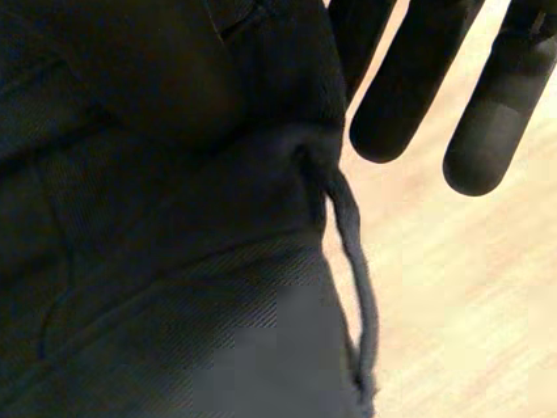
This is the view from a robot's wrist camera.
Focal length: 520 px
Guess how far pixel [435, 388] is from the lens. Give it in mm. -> 545 mm
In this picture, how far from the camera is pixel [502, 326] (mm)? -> 524 mm
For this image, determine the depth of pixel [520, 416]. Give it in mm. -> 533 mm
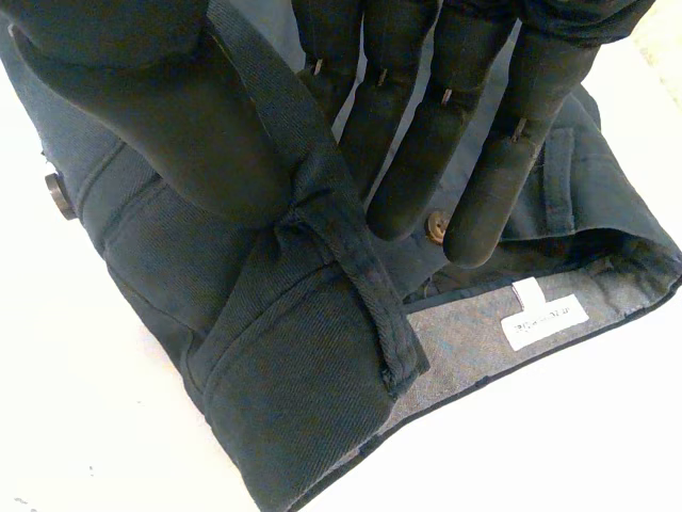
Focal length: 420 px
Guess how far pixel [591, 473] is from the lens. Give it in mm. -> 319 mm
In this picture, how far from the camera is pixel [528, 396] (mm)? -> 320 mm
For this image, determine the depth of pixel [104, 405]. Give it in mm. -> 235 mm
